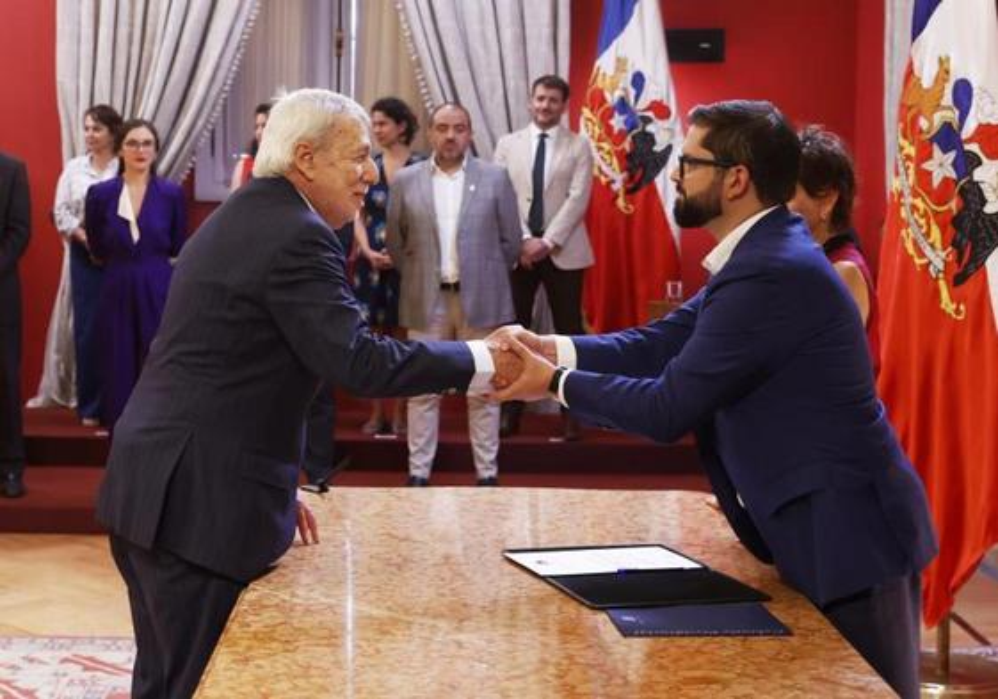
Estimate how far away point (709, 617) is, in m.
2.133
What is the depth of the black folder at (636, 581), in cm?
228.9
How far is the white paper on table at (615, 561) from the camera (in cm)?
245.9
